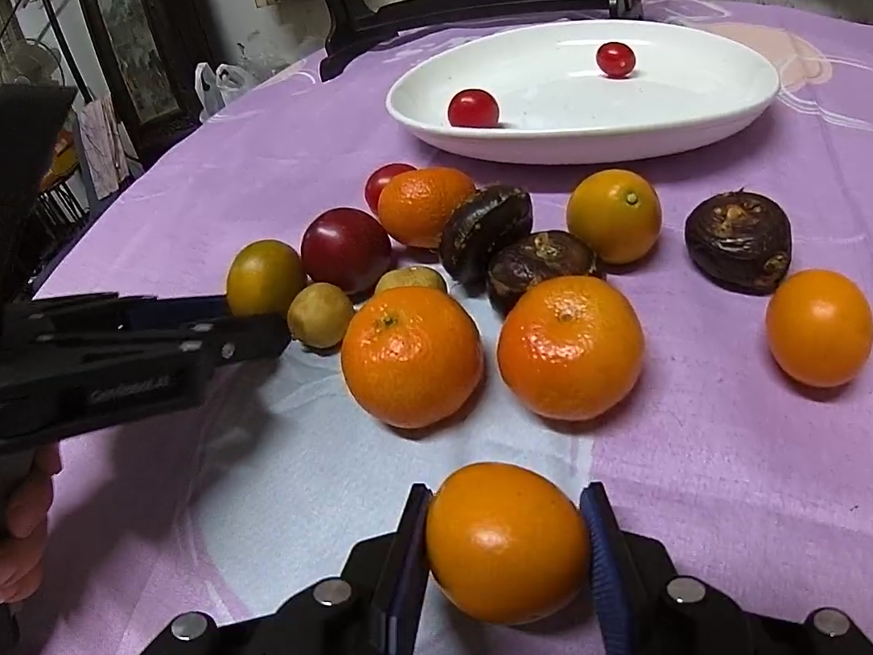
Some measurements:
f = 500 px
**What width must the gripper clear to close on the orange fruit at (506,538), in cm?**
About 3.4 cm

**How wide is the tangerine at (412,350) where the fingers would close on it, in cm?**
About 4.4 cm

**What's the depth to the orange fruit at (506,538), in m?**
About 0.094 m

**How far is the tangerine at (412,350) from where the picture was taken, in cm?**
About 14.2 cm

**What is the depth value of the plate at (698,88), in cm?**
About 28.5 cm

